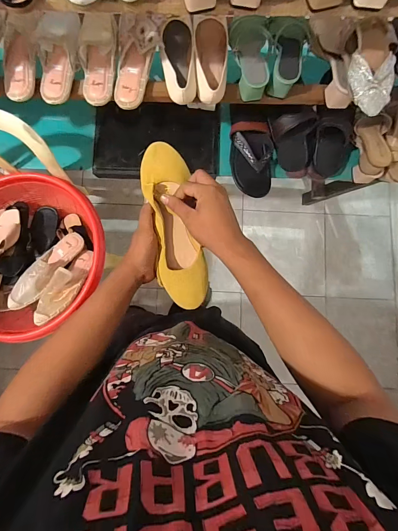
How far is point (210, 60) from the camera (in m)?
0.632
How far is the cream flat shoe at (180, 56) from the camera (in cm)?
66.0
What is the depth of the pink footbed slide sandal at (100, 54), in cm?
65.6
